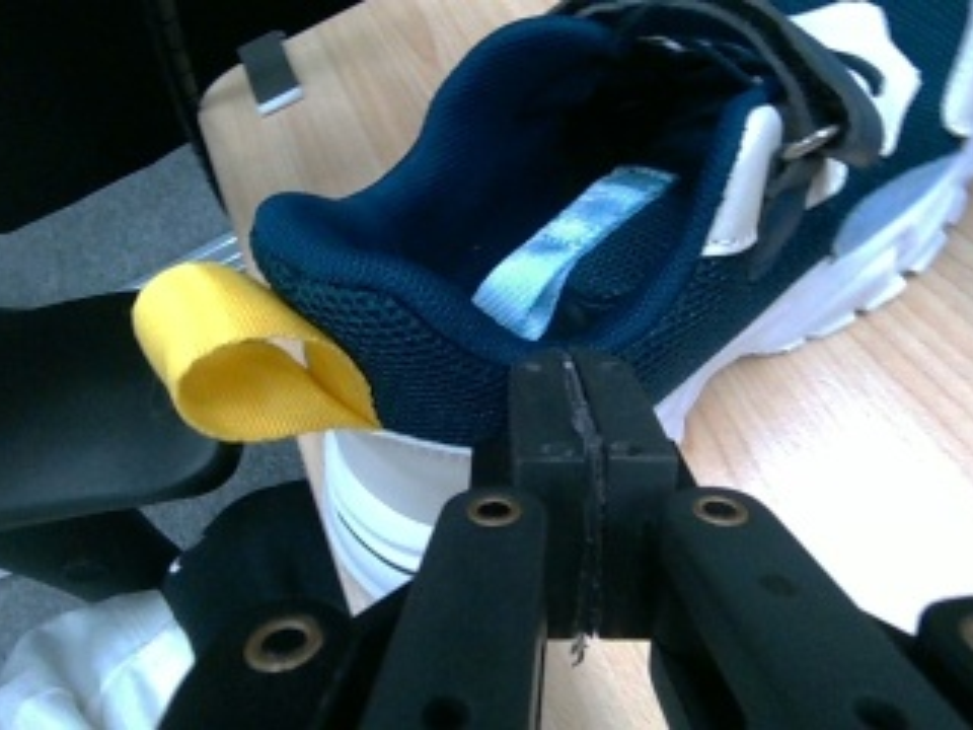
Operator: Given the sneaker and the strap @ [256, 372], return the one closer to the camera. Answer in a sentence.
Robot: Out of the sneaker and the strap @ [256, 372], closest to the camera is the strap.
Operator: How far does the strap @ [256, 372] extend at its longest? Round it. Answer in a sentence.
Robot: The longest side of the strap @ [256, 372] is approximately 0.03 m.
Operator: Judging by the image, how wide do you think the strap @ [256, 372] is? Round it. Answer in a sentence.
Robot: The strap @ [256, 372] has a width of 0.02 m.
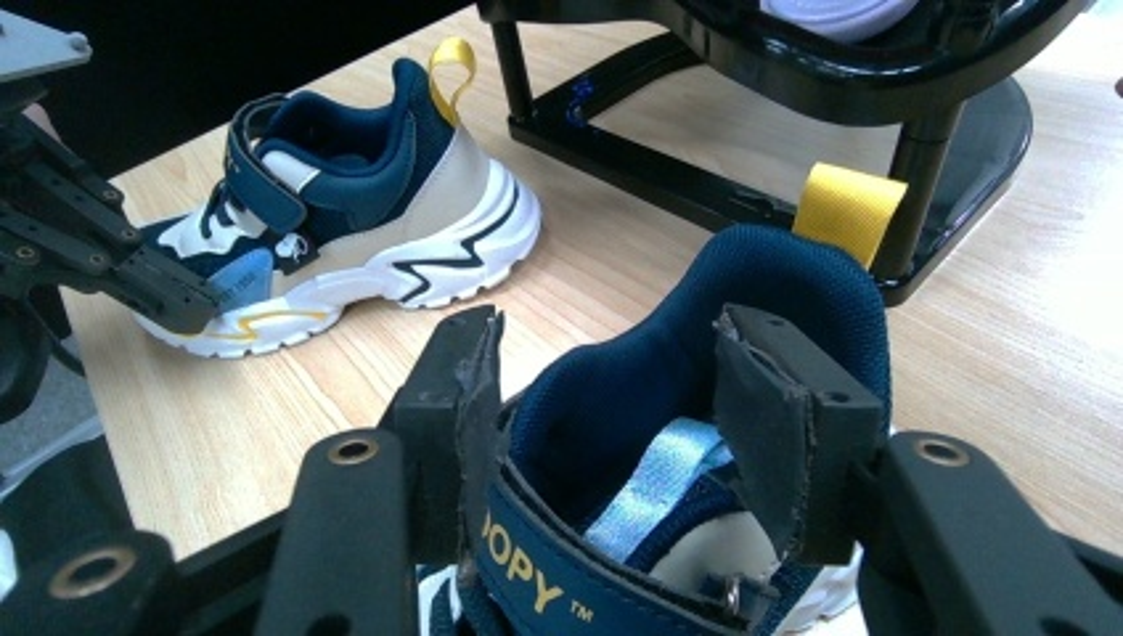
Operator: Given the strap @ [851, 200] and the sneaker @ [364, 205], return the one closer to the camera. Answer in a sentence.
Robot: Out of the strap @ [851, 200] and the sneaker @ [364, 205], closest to the camera is the strap.
